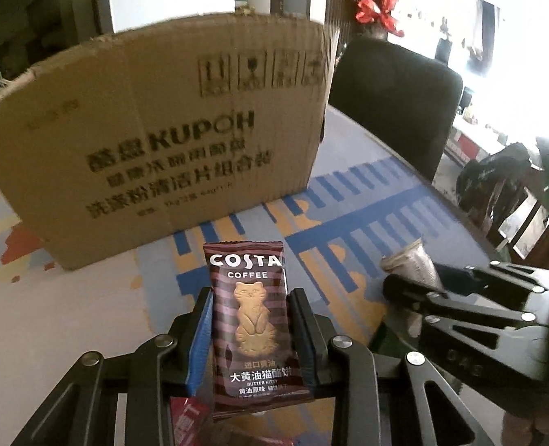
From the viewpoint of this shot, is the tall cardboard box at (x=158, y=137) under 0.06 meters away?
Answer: No
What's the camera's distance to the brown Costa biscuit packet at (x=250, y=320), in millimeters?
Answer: It's 109 millimeters away.
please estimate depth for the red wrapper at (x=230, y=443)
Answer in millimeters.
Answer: 88 millimeters, roughly.
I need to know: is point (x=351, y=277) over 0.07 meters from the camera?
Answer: Yes
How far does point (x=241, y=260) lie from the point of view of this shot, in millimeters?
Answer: It's 129 millimeters away.
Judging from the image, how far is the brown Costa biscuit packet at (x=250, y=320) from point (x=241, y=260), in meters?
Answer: My estimate is 0.034 meters.
